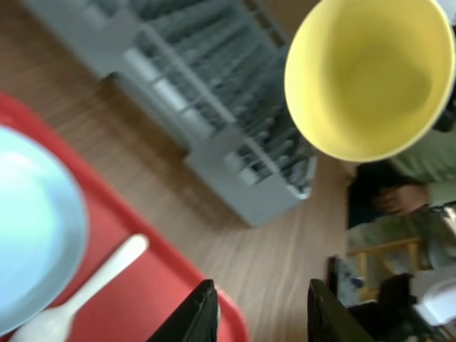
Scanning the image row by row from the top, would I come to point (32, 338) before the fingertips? no
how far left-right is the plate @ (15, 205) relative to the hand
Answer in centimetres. 22.2 cm to the left
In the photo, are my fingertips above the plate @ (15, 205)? no
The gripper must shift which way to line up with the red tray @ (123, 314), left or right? left
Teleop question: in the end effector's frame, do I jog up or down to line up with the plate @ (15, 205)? down
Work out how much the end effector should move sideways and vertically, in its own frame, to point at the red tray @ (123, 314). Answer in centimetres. 13.8 cm to the left, 18.4 cm down
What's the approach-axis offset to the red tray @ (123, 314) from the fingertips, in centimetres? 15.4 cm
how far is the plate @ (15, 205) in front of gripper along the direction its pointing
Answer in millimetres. 176 mm
